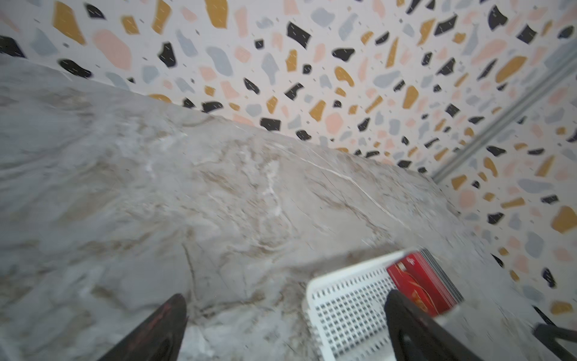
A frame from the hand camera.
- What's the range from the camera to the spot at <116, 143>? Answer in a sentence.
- The depth of the spot at <116, 143> is 31.6 cm.
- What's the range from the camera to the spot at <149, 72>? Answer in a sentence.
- The depth of the spot at <149, 72> is 39.5 cm.
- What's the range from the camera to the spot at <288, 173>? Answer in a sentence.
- The depth of the spot at <288, 173> is 43.2 cm.
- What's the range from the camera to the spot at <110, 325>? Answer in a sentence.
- The depth of the spot at <110, 325> is 18.9 cm.
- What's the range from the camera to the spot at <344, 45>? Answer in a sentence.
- The depth of the spot at <344, 45> is 41.8 cm.
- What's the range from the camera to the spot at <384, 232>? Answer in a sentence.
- The depth of the spot at <384, 232> is 42.9 cm.
